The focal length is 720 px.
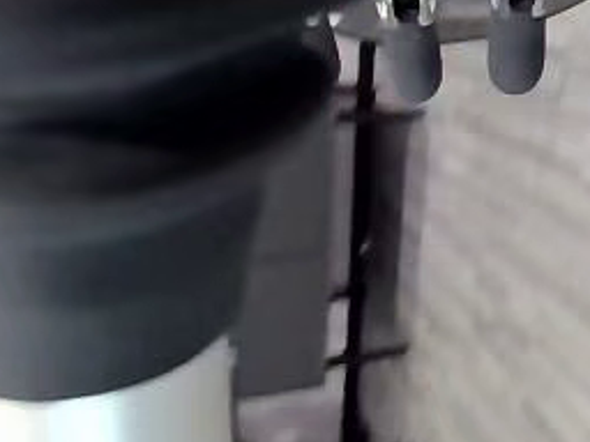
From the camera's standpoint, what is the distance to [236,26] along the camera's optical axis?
0.06m

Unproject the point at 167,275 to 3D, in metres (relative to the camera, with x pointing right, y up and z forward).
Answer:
(-0.015, -0.007, 0.091)

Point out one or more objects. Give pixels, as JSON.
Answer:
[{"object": "dark metal stand", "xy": [356, 311]}]

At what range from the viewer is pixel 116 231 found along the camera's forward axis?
0.248 ft

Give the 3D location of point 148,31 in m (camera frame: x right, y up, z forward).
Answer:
(-0.011, 0.015, 0.060)

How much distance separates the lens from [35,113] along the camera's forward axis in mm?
67

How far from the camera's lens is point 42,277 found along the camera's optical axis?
0.275 ft

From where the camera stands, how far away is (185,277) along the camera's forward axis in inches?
3.68

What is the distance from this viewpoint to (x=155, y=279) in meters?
0.09

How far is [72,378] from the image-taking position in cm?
10.2

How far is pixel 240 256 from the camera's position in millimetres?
102
